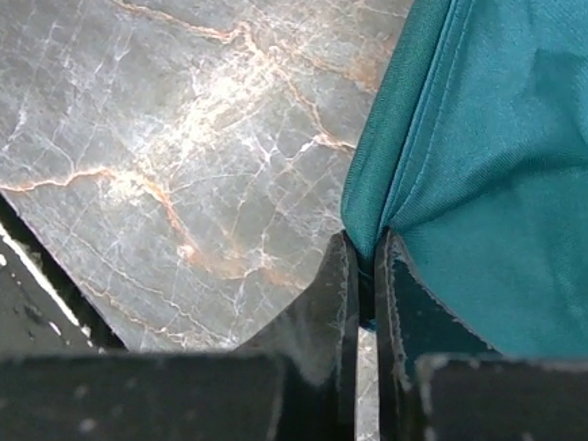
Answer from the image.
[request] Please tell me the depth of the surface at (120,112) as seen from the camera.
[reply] 22.3 cm
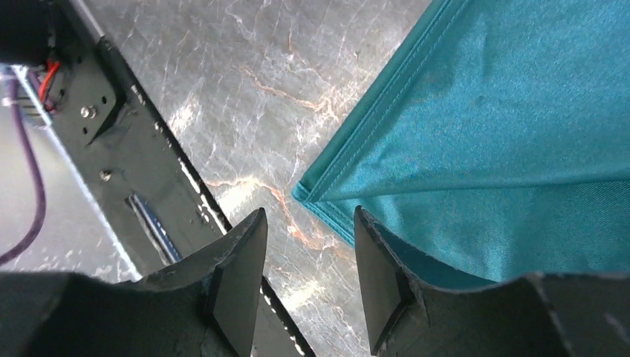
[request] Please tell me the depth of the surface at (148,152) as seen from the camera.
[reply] 25.2 cm
